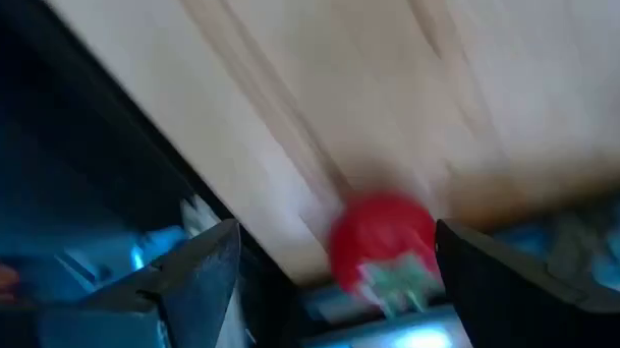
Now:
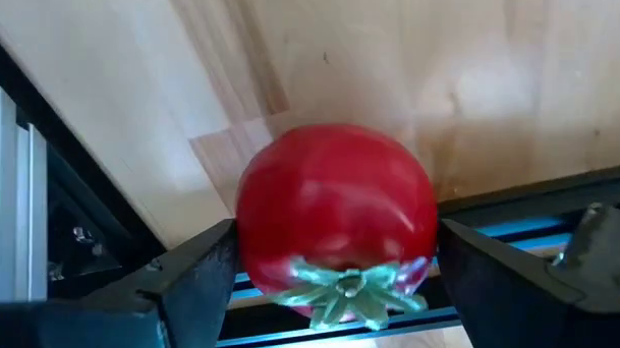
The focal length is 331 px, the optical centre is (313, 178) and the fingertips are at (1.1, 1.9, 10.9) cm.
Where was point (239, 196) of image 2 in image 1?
[329, 242]
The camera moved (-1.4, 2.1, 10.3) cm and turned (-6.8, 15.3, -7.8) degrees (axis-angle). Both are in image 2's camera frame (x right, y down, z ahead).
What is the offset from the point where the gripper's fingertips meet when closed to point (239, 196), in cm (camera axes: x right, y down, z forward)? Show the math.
Same point in image 1: (329, 242)
Lens distortion: small
With the camera's turn undone = (329, 242) rotated by (6.8, -15.3, 7.8) degrees = (234, 198)
Disparity in x = 234 - 239 = -5 px, too small to triangulate
Estimated depth ≈ 10.2 cm
Right of the camera = (x - centre x) * depth / focal length = (239 - 313) * 10.2 / 331 = -2.3 cm
Down from the camera = (y - centre y) * depth / focal length = (196 - 178) * 10.2 / 331 = 0.6 cm
Offset = (right, down, depth) - fingertips = (-2.3, 0.6, 10.2) - (1.1, 1.9, 10.9) = (-3.4, -1.3, -0.7) cm
Between the fingers? maybe
